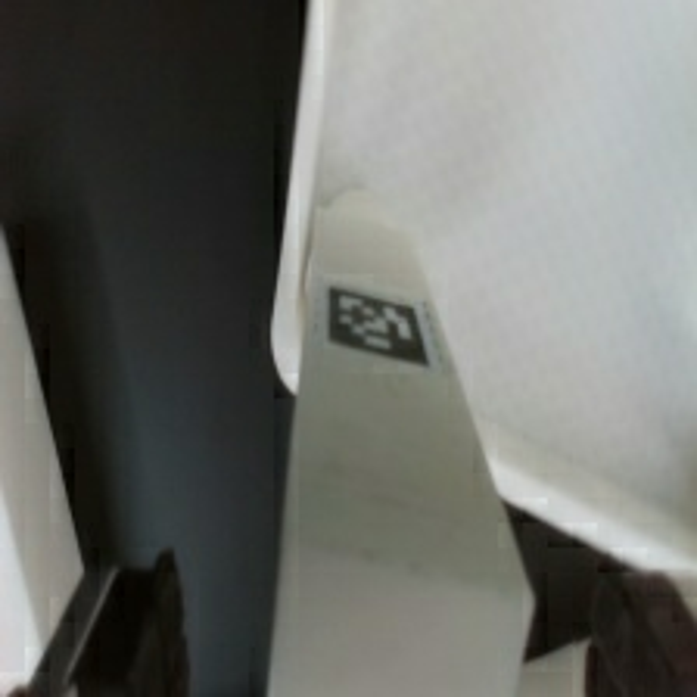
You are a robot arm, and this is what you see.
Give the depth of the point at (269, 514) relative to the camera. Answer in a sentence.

Looking through the camera, the point at (269, 514) is about 8.1 in away.

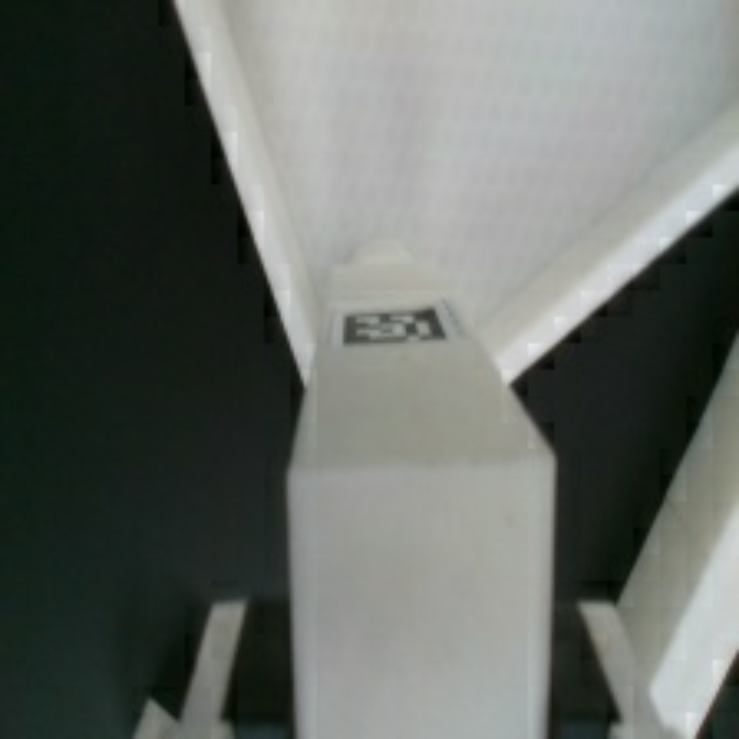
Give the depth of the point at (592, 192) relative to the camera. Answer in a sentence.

Looking through the camera, the point at (592, 192) is about 7.3 in away.

